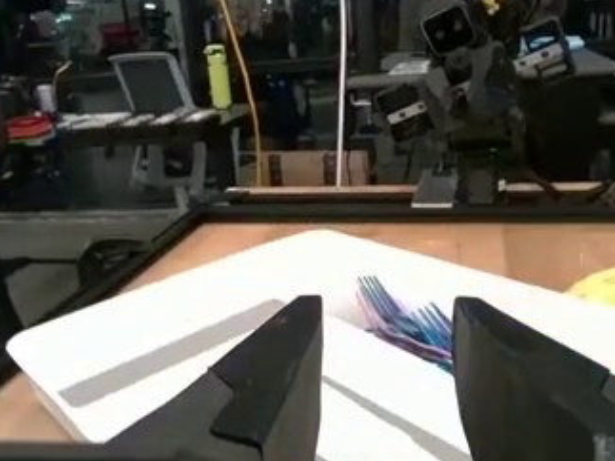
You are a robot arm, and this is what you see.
Distance, point (x=294, y=340) to point (x=99, y=136), in cm?
Answer: 219.9
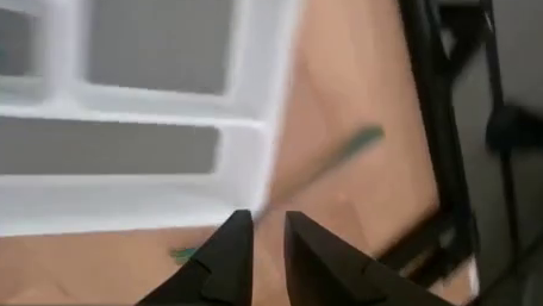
Distance, point (x=72, y=236) to point (x=150, y=243), in cm?
Answer: 5.9
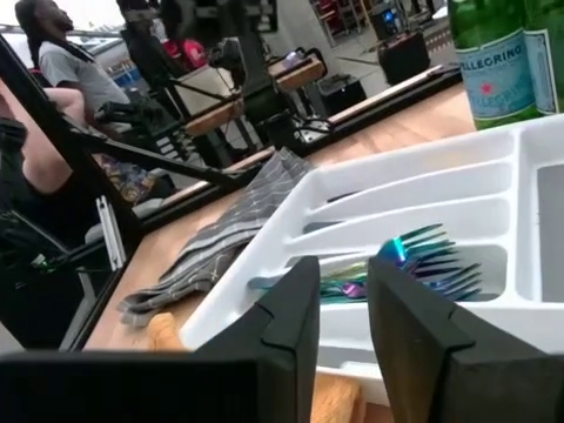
Distance, point (x=519, y=79) to point (x=116, y=401), in cm?
Answer: 52.8
